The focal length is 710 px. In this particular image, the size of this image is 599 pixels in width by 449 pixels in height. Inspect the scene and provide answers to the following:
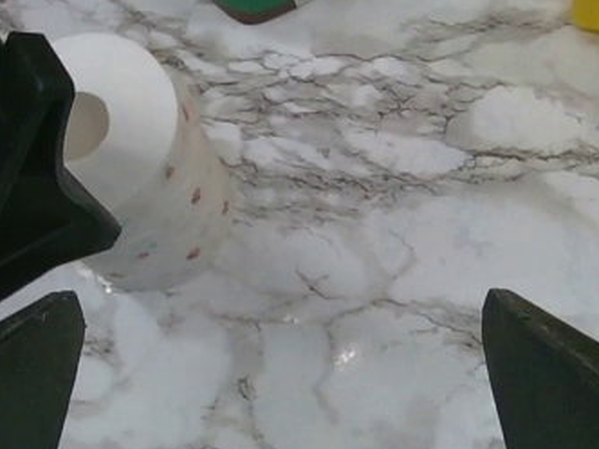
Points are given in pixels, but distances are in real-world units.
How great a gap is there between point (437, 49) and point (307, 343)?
20.7 cm

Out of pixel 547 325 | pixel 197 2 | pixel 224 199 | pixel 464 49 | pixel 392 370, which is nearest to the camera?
pixel 547 325

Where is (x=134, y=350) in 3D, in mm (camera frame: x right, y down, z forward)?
(-98, 75, 421)

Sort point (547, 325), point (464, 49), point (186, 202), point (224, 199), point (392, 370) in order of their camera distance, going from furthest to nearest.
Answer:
point (464, 49)
point (224, 199)
point (392, 370)
point (186, 202)
point (547, 325)

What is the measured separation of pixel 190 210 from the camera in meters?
0.38

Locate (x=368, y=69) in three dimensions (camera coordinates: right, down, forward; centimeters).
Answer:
(4.5, -10.1, 46.0)

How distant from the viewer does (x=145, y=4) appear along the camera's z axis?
1.670 ft

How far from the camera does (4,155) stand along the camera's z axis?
7.11 inches

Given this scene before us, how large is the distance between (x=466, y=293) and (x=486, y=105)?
0.12m

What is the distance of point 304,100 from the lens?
460 mm

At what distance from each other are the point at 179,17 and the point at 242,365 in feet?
0.82

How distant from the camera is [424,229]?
0.42 meters

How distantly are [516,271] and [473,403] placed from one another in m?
0.08

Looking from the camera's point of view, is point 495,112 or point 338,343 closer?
point 338,343

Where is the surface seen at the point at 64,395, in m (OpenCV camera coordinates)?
(-0.046, 0.034, 0.140)

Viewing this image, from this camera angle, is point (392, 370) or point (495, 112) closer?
point (392, 370)

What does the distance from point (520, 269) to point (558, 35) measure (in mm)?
158

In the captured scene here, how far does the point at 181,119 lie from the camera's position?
34.2 centimetres

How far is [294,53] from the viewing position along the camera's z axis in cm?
47.4

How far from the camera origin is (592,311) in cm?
38.6

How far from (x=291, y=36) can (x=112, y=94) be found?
169 mm

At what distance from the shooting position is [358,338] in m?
0.40

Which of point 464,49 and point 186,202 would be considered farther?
point 464,49
